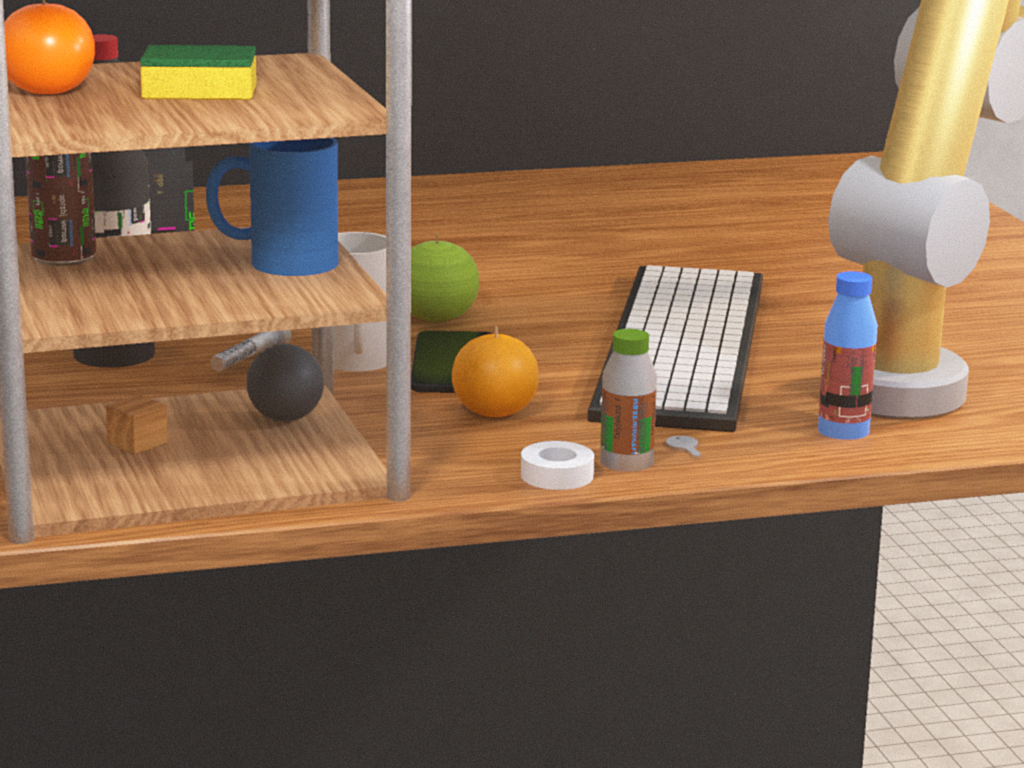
| point (468, 50) observed depth | 9.1 ft |
| viewer distance to the key at pixel (684, 445) | 6.5 ft |
| the sponge at pixel (198, 72) camera distance | 5.9 ft |
